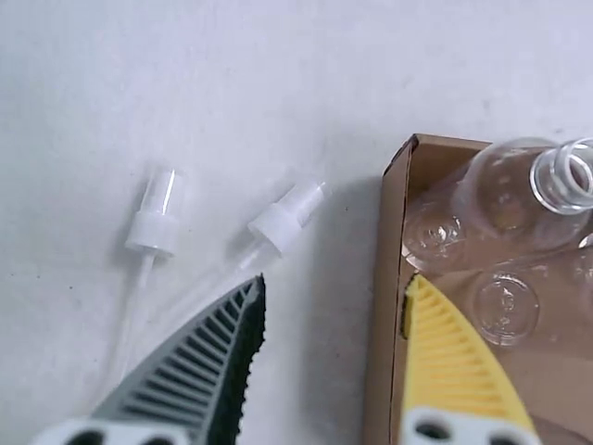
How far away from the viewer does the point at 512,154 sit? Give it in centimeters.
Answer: ~14.0 centimeters.
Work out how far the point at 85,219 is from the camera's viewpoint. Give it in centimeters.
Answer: ~21.7 centimeters.
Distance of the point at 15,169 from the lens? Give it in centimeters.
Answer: ~22.1 centimeters.
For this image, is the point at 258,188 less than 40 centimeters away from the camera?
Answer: Yes.
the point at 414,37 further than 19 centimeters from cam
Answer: Yes.
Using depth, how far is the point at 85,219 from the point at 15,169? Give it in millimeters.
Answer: ~47 millimeters.
